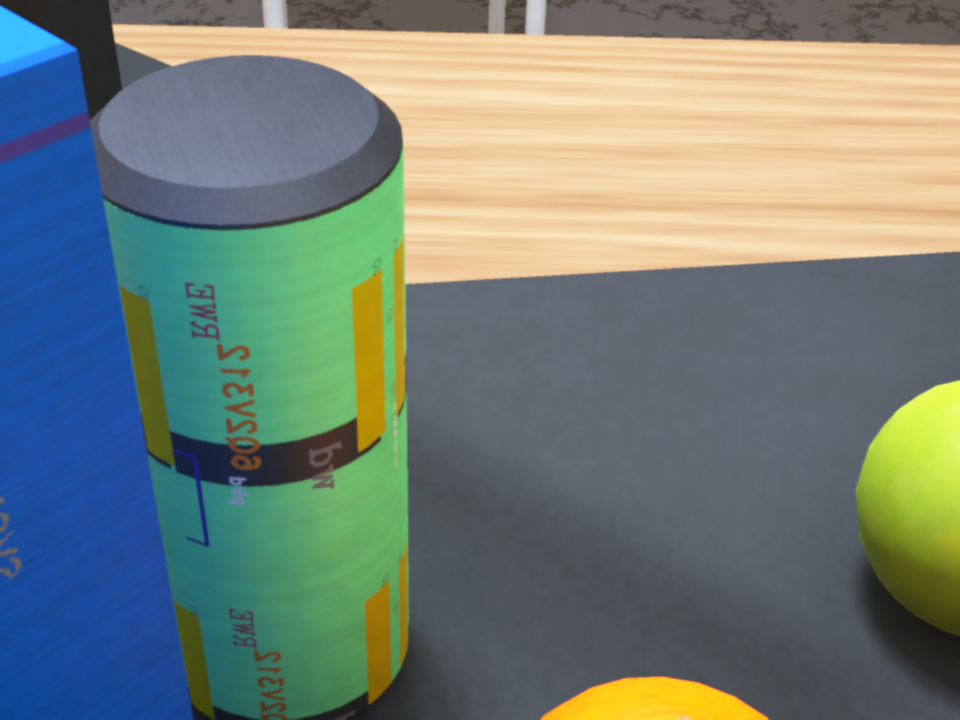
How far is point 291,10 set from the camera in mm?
2711

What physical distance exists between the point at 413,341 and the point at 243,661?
0.479ft

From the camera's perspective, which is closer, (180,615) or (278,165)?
(278,165)

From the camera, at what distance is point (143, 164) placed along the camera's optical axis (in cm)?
20.6

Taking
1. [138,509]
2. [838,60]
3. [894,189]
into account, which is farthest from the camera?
[838,60]

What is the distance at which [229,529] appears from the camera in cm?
24.1

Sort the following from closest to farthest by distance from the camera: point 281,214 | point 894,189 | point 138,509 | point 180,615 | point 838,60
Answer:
point 138,509
point 281,214
point 180,615
point 894,189
point 838,60

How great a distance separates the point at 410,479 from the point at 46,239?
0.22 metres

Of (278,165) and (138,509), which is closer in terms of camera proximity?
(138,509)

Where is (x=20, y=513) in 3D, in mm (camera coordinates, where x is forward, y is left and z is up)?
(152, 52, -17)

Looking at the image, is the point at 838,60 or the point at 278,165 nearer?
the point at 278,165

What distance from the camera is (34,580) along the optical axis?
15.8cm

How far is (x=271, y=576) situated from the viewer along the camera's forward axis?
0.25 meters

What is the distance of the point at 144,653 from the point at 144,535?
0.067 feet

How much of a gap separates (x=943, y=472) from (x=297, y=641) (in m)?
0.14

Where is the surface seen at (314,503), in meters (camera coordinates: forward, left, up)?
(0.240, 0.030, -0.026)

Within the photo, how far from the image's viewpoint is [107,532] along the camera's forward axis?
164 millimetres

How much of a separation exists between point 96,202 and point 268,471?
0.10m

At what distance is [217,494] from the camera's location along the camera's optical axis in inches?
9.31

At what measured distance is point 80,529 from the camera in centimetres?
16.0

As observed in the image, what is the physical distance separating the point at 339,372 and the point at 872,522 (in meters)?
0.14

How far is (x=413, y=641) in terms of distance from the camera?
0.30 m

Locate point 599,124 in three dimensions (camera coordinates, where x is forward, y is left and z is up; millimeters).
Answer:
(501, -45, 88)
